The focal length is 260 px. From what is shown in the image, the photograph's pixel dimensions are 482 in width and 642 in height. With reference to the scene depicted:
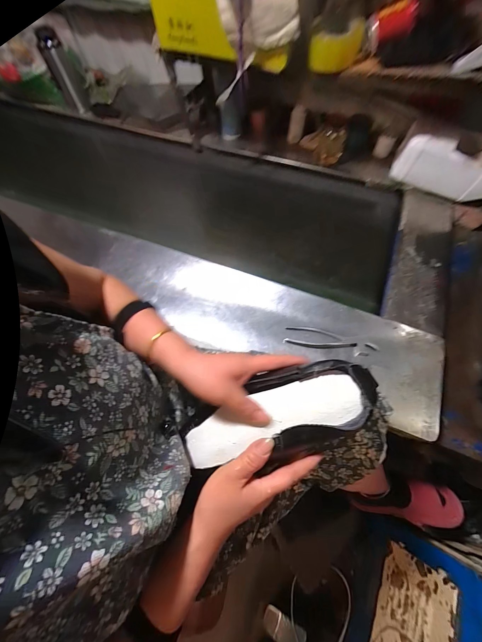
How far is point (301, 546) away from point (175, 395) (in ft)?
3.126

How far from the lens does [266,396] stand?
1.036 feet

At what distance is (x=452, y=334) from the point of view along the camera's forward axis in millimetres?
641

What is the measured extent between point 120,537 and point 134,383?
0.443 feet

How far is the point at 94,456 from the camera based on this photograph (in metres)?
0.217

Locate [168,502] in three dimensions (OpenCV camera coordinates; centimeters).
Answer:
(-7.1, 17.8, 25.4)

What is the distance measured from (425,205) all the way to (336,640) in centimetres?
145.7

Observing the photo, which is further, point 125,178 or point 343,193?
point 125,178

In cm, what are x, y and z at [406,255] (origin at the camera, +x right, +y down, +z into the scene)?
(43.2, -17.1, 68.0)

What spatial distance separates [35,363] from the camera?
193 mm

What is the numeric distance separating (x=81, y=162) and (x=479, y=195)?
4.870ft

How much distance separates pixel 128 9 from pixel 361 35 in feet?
2.042

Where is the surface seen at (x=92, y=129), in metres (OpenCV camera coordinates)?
(-0.571, -0.738, 1.001)

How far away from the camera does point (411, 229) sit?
2.392ft

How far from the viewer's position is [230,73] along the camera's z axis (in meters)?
0.665

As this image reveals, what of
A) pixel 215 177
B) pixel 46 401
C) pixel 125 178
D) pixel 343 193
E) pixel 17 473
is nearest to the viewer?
pixel 17 473

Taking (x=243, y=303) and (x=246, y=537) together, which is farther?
(x=243, y=303)

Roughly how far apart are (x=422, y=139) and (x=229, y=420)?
34.95 inches

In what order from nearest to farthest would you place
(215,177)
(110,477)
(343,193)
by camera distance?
1. (110,477)
2. (343,193)
3. (215,177)

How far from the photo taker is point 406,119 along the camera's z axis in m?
0.778

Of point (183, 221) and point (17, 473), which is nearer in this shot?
point (17, 473)

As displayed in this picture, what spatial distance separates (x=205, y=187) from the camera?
106.9 centimetres

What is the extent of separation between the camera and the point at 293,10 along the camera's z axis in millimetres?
527
